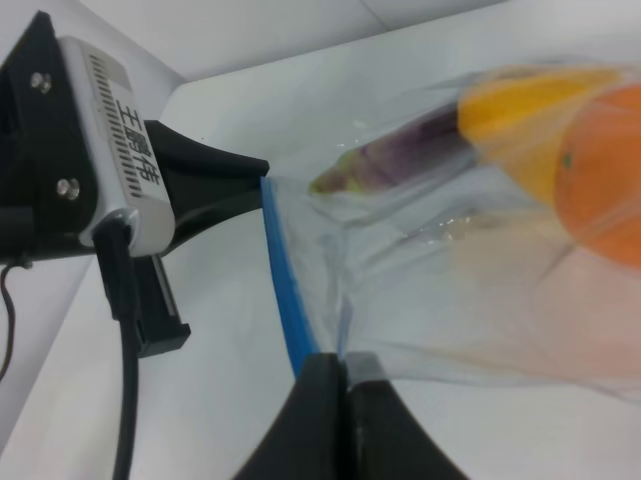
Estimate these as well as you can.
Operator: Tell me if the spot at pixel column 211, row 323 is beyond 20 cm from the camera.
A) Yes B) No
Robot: A
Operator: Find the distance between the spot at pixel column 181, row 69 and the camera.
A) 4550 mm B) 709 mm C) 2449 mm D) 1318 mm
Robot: B
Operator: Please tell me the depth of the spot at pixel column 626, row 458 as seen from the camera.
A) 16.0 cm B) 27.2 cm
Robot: B
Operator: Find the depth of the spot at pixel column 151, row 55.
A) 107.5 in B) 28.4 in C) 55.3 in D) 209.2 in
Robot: B
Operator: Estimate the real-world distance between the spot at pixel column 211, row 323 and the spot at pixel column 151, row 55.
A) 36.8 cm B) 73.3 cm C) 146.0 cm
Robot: A
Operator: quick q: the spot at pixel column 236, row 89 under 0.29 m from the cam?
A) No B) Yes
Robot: A
